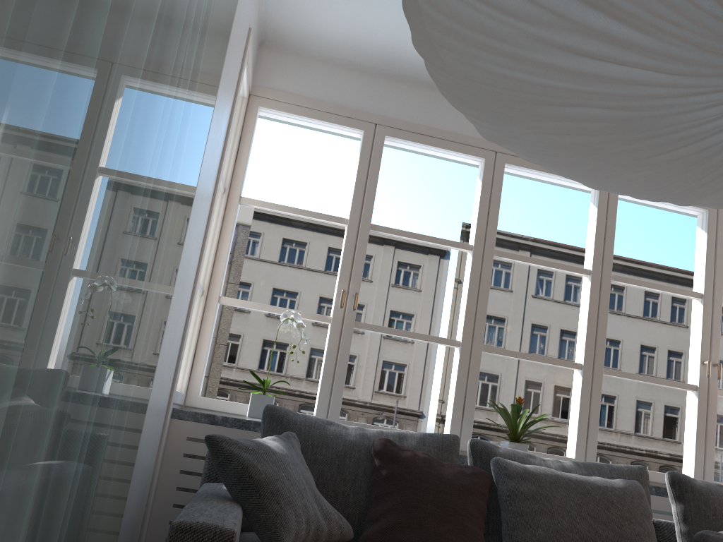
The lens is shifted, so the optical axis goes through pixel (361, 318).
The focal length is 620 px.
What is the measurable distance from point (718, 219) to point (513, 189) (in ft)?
81.3

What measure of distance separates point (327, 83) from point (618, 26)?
2.65 m

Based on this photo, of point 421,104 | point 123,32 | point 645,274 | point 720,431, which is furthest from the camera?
point 645,274

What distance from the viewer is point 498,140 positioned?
4.72 feet

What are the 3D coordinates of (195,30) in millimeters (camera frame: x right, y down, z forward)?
(-450, -780, 1696)

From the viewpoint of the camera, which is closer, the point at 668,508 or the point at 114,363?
the point at 114,363

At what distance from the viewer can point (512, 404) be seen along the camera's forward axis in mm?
2916

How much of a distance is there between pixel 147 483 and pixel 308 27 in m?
2.32

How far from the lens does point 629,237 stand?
985 inches

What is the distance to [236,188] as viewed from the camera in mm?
3191

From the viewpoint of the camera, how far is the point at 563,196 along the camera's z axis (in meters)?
26.5

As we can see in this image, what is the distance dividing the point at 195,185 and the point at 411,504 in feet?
4.45

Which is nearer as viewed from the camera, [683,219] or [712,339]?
[712,339]

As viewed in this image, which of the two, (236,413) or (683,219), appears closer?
(236,413)

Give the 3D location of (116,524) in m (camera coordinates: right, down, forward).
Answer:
(-0.74, 0.62, 1.89)

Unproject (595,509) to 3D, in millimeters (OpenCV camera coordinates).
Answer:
(895, 731, 2387)

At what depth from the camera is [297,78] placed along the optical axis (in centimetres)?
335

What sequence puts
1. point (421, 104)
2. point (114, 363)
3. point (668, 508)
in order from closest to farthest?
point (114, 363) → point (668, 508) → point (421, 104)

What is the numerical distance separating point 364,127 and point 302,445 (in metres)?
1.82

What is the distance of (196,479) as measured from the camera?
8.64 ft

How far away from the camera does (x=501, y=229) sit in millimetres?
27709

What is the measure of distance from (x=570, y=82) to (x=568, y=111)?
3.8 inches

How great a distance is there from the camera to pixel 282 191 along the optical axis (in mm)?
30333
